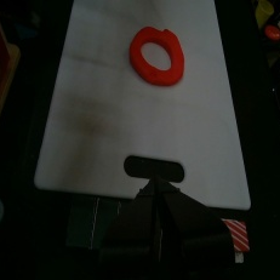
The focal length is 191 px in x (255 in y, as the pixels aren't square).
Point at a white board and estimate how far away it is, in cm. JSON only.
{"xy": [106, 121], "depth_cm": 25.3}
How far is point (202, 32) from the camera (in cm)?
35.8
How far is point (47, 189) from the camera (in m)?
0.21
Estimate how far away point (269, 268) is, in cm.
24.8
